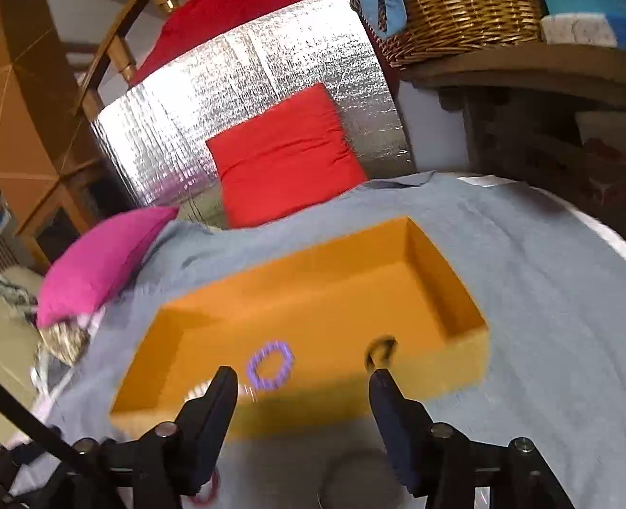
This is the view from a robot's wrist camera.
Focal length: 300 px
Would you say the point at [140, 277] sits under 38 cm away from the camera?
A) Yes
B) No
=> B)
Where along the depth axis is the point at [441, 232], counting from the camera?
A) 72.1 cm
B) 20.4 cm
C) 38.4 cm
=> C)
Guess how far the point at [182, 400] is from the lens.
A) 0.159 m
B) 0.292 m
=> B)
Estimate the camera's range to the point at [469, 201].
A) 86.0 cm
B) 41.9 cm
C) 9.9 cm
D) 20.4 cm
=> B)
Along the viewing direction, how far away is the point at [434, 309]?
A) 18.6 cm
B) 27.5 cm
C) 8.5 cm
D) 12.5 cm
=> B)
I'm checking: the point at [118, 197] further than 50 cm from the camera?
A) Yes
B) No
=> A)
